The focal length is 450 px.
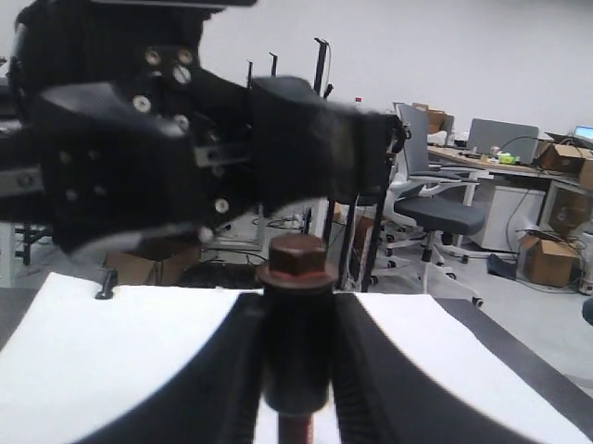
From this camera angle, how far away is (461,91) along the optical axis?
499.6 cm

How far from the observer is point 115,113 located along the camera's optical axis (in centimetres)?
14.0

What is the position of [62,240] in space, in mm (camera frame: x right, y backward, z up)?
(-72, -141, -12)

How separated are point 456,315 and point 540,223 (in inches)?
133.20

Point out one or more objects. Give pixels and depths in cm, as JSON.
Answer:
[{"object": "black sleeve", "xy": [297, 355], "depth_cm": 10.8}, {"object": "bolt", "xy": [297, 265], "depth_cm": 11.0}]

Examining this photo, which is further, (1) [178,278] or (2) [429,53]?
(2) [429,53]

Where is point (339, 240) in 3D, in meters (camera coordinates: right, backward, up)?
(0.246, -2.605, -0.223)

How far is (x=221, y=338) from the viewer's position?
3.58 inches

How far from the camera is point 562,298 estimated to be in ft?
9.95

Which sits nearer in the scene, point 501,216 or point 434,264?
point 434,264

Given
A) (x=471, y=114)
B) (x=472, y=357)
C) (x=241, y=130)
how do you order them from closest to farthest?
(x=241, y=130)
(x=472, y=357)
(x=471, y=114)

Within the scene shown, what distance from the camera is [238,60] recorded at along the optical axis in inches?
181.61

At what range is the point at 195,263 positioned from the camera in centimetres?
229.1

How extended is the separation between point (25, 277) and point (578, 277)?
136.85 inches

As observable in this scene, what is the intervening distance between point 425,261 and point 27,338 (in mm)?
2637

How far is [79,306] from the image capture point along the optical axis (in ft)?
2.01

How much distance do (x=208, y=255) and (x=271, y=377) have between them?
115.58 inches

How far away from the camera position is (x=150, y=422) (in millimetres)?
64
